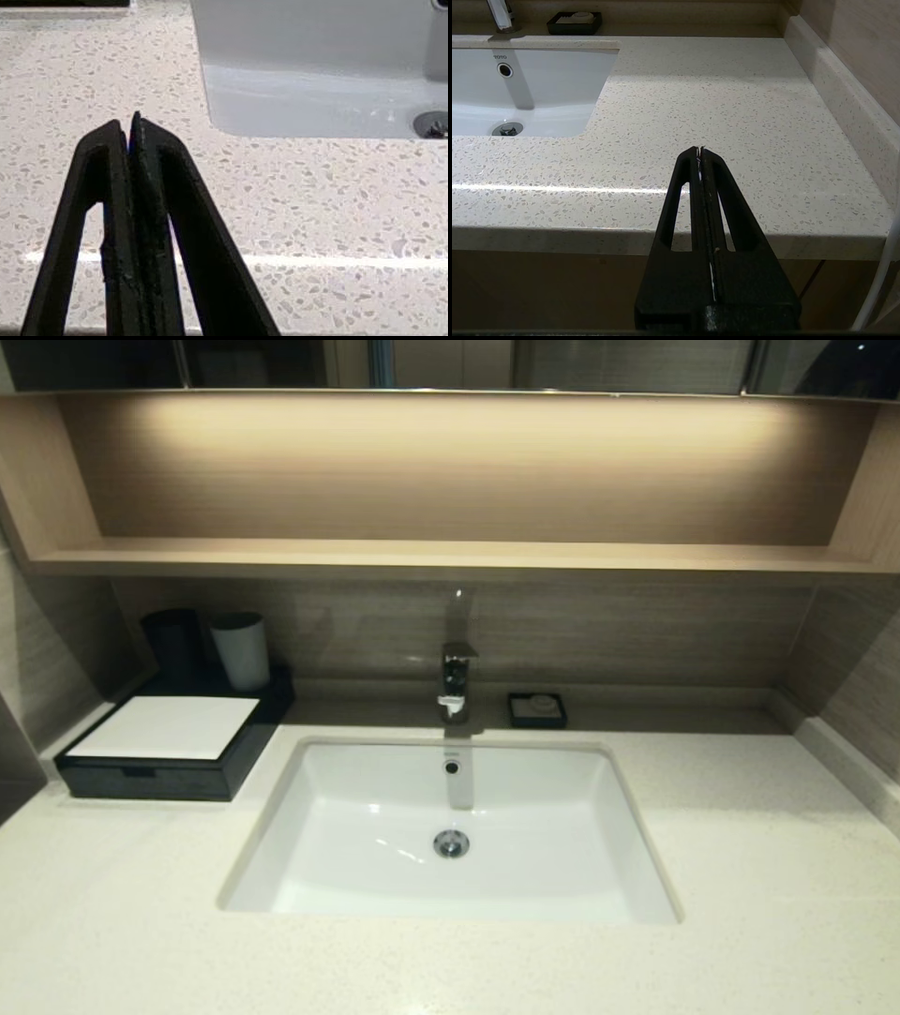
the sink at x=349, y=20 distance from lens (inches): 27.1
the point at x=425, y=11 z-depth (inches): 27.3
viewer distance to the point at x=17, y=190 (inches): 13.0
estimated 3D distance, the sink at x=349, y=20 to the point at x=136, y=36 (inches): 11.1
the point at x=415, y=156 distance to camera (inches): 15.3
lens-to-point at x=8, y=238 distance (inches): 12.0
